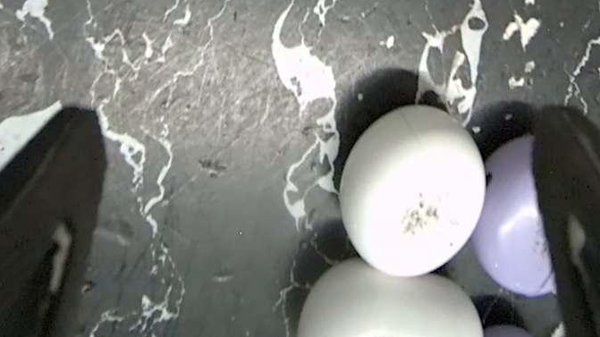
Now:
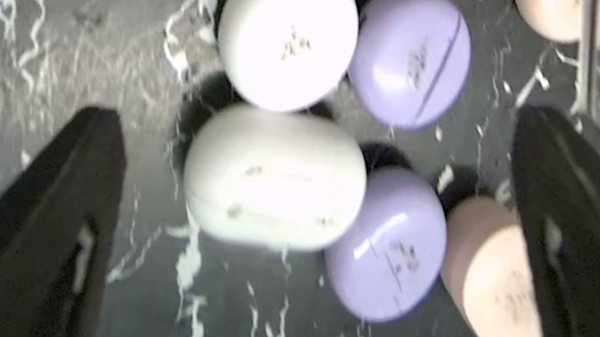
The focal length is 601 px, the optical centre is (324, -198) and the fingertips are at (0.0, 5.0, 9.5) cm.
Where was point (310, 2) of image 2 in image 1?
[440, 170]
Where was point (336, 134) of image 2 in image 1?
[455, 298]
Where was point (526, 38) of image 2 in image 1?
out of view
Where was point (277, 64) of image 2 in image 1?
[403, 235]
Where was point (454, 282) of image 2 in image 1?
out of view
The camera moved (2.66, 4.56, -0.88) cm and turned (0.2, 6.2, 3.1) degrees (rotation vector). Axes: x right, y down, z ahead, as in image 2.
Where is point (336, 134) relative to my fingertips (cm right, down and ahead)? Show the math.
In image 1: (455, 298)
Lens distortion: small
With the camera's turn undone = (455, 298) rotated by (-0.2, -6.2, -3.1) degrees = (415, 286)
Disparity in y = 286 - 134 = 152 px
Pixels from centre = 286 - (-198) = 484 px
Depth = (focal length × move down - pixels from centre × move ahead) / disparity = (601 × 4.56 - 484 × (-0.88)) / 152 = (2740.56 - (-425.92)) / 152 = 3166.48 / 152 = 20.8 cm
Right of the camera ≈ 0.4 cm
Down from the camera ≈ 10.7 cm
From the fingertips = (right, down, depth) - fingertips = (0.4, 10.7, 20.8) - (0.0, 5.0, 9.5) = (0.4, 5.7, 11.3) cm
If I closed now, would that point be between the fingertips? no
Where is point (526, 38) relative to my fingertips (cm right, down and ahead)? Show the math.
In image 1: out of view, so can't triangulate
Depth ≈ 27.1 cm
Right of the camera ≈ 9.1 cm
Down from the camera ≈ 10.0 cm
From the fingertips = (right, down, depth) - fingertips = (9.1, 10.0, 27.1) - (0.0, 5.0, 9.5) = (9.1, 5.0, 17.6) cm
If I closed now, would that point be between the fingertips? no
